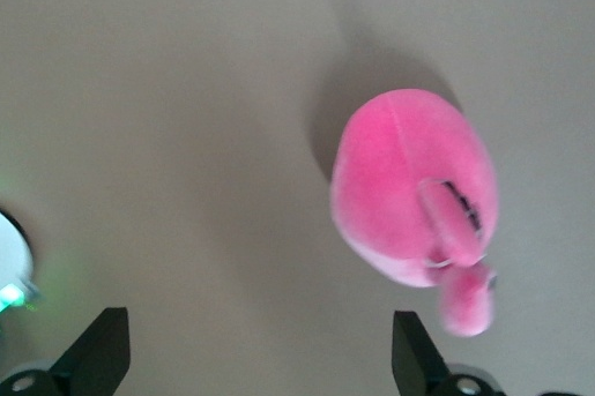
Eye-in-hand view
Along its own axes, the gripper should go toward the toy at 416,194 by 10.4 centimetres right and 2.8 centimetres up.
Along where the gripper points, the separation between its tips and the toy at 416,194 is 17.3 centimetres.
